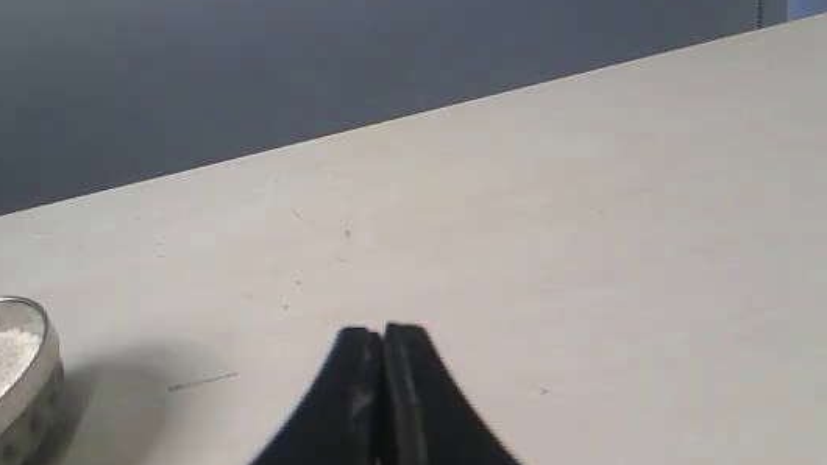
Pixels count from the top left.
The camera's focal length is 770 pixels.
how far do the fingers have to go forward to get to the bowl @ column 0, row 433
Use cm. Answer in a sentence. Looking down the gripper's axis, the fingertips are behind the bowl @ column 0, row 433 by 20.9 centimetres.
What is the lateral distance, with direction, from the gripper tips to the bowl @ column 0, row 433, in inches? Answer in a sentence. Measured left/right from the fingertips, the bowl @ column 0, row 433 sits 7.3 inches left.
